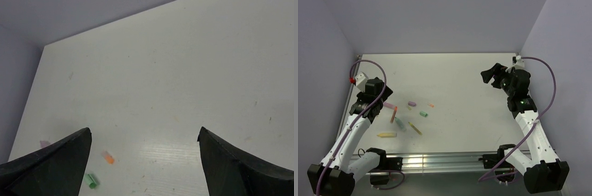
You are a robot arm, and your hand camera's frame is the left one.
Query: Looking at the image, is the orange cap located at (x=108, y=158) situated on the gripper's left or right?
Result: left
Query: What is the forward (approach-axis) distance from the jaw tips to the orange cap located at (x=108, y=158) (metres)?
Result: approximately 0.146m
